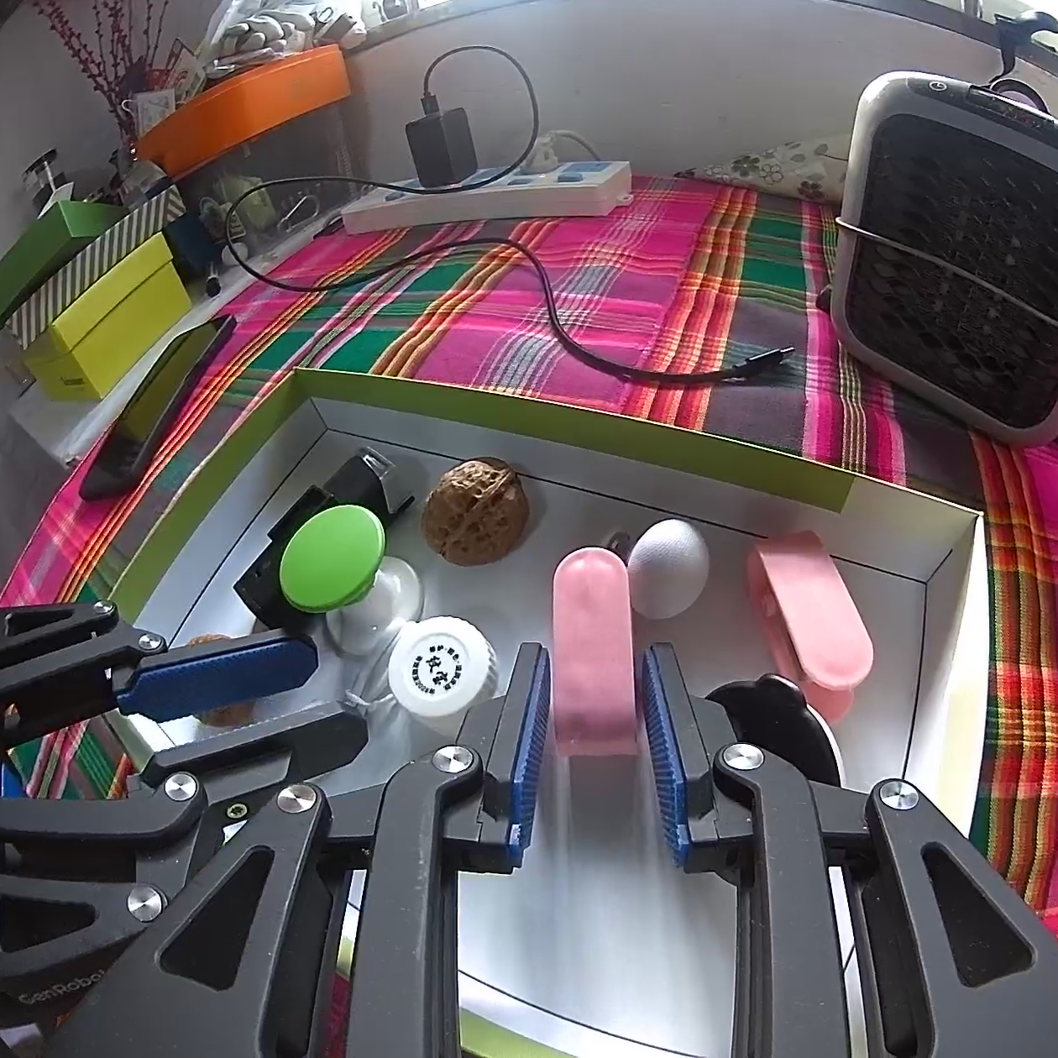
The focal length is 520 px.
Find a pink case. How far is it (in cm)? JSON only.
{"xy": [592, 601], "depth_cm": 11.5}
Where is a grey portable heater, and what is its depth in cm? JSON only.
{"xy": [988, 244], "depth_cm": 11.4}
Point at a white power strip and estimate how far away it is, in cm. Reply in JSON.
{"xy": [592, 188], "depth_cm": 30.0}
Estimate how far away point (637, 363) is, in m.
0.203
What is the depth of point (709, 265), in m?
0.257
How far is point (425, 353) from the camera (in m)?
0.222
